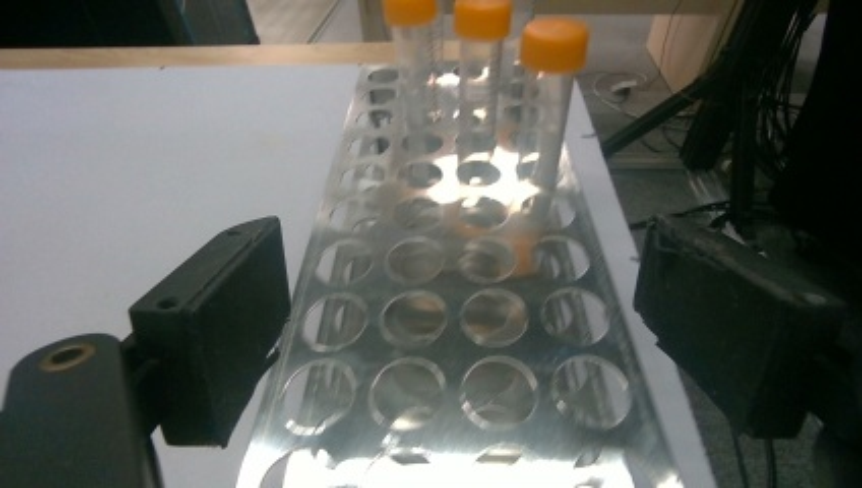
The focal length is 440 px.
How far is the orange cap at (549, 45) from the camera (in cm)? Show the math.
Physical size ≈ 2.1 cm
Edges: (521, 45), (586, 45)
Size in the image = 586 − 521 = 65 px
Depth = focal length × physical size ÷ size in the image = 440 × 2.1 ÷ 65 = 14.2 cm
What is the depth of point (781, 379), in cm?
6.7
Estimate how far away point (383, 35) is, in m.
1.554
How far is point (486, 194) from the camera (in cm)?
16.9
